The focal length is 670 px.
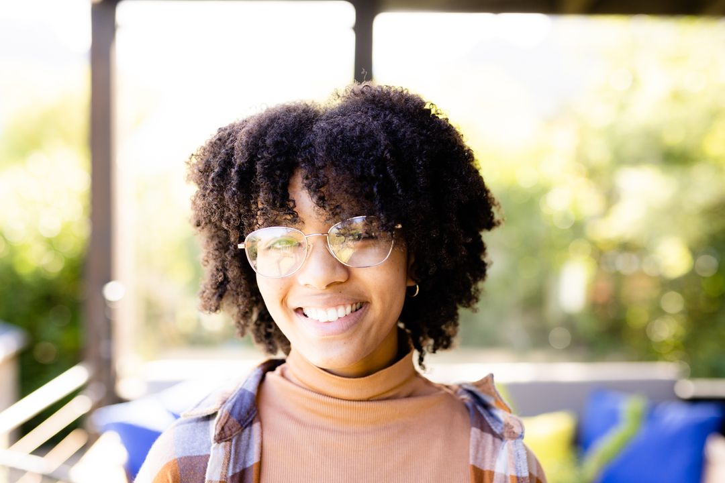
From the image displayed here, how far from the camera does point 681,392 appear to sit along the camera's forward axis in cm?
432

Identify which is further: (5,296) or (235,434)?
(5,296)

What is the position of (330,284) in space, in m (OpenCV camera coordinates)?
(-0.05, 0.07, 1.05)

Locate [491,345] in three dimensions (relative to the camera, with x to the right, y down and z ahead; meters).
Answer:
(0.86, 0.69, 4.47)

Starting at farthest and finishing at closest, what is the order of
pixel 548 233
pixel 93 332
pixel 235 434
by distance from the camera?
1. pixel 548 233
2. pixel 93 332
3. pixel 235 434

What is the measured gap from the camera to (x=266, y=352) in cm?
141

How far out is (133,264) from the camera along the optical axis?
4234 millimetres

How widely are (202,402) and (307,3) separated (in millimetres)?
2805

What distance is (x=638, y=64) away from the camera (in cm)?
429

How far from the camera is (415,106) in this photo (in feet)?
3.84

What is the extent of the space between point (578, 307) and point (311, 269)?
12.8 ft

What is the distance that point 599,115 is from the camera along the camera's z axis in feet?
14.2

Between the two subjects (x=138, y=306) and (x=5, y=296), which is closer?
(x=138, y=306)

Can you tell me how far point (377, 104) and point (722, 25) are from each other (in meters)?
4.05

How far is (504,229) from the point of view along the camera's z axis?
173 inches

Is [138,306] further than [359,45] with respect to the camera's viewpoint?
Yes

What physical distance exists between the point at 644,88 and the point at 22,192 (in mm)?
4469

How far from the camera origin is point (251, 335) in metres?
1.44

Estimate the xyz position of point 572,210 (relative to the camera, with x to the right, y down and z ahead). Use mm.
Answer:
(1394, -203, 4445)

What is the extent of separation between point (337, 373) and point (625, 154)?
3.78m

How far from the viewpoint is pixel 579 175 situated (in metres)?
4.38

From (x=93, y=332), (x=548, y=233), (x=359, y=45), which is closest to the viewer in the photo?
(x=359, y=45)

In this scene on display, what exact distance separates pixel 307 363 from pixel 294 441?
0.42 feet
